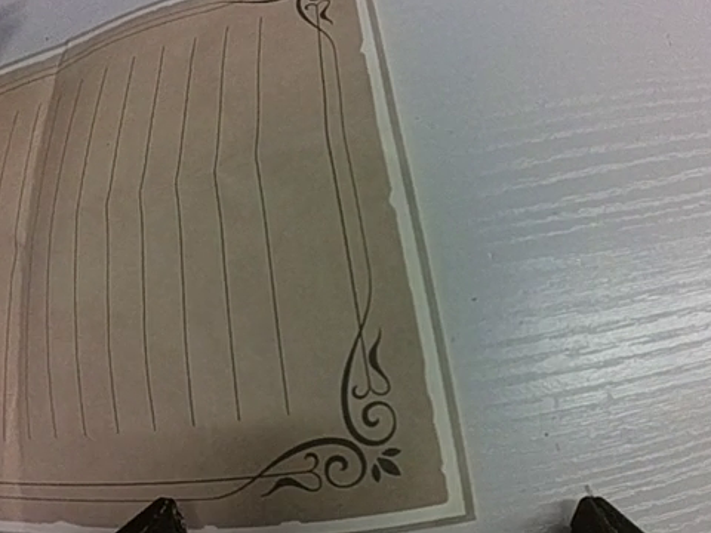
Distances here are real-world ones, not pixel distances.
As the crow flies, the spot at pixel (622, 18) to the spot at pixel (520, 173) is 71 millimeters.
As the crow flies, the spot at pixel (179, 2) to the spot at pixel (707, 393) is 213 millimeters.
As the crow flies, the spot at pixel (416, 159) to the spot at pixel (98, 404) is 109 millimeters.
